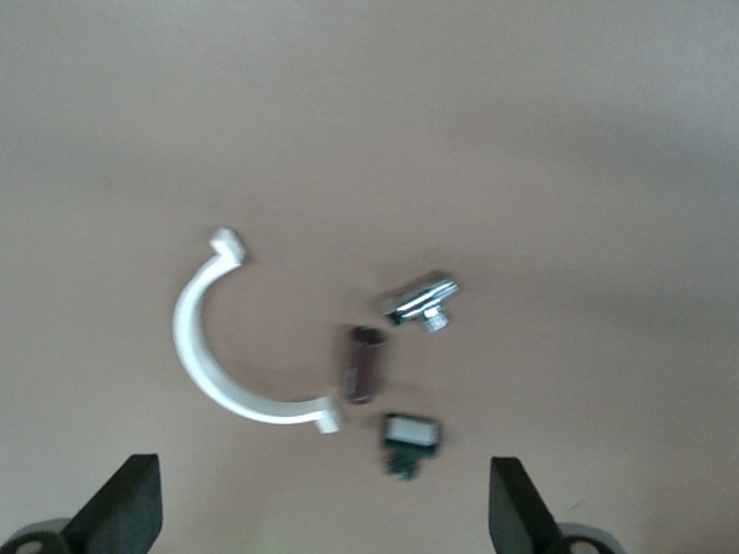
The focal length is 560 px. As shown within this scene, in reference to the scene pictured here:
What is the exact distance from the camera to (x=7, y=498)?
59.8 centimetres

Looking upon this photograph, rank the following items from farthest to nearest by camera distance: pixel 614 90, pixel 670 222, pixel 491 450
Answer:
pixel 491 450 > pixel 670 222 > pixel 614 90

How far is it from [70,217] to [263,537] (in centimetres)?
37.4

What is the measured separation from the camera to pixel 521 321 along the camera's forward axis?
0.46 metres

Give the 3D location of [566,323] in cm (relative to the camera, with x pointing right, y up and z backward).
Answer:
(16.2, -3.9, -46.2)

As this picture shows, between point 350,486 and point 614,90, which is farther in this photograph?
point 350,486

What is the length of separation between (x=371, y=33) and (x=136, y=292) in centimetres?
29.2

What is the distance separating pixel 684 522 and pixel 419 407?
280 mm

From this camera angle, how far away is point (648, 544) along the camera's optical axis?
54.4 cm

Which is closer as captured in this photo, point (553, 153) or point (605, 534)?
point (553, 153)

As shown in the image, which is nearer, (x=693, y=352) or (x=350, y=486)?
(x=693, y=352)

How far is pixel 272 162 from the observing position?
43.1 cm

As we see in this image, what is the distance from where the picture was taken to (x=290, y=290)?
47.2cm

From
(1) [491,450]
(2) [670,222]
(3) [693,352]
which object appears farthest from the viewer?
(1) [491,450]

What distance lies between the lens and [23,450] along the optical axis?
1.869 ft

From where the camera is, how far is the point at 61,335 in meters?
0.51

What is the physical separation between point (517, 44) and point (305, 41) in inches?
5.83

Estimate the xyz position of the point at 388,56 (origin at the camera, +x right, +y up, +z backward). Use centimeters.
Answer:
(1.4, 15.6, -39.5)

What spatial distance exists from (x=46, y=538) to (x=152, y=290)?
396mm

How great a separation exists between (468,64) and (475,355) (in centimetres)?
23.5

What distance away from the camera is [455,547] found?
0.57 m

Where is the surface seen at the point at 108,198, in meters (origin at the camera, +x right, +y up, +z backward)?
(-0.214, 0.065, -0.454)

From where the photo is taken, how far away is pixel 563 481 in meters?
0.52
